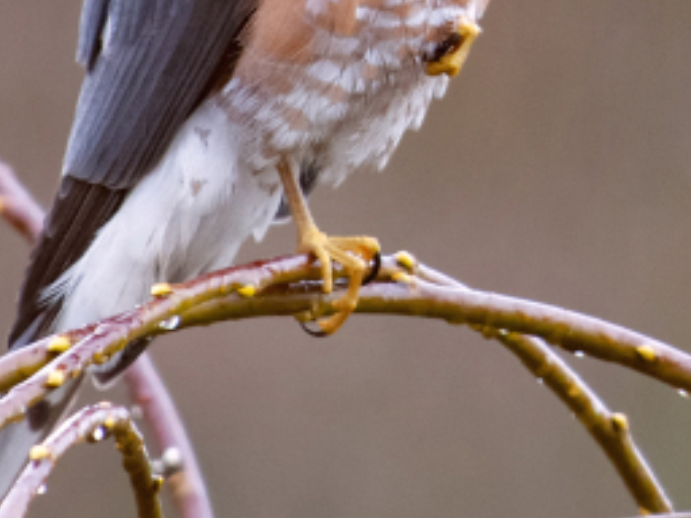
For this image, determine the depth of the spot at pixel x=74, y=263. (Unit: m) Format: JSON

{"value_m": 0.514}

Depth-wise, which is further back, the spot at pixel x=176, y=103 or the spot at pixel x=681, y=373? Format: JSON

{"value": "spot at pixel x=176, y=103"}

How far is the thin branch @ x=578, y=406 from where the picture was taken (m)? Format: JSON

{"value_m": 0.422}

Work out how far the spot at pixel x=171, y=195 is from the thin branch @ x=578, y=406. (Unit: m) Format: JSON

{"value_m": 0.151}

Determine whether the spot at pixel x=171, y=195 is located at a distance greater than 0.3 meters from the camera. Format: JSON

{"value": true}

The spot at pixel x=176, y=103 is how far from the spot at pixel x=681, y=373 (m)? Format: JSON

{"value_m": 0.180}

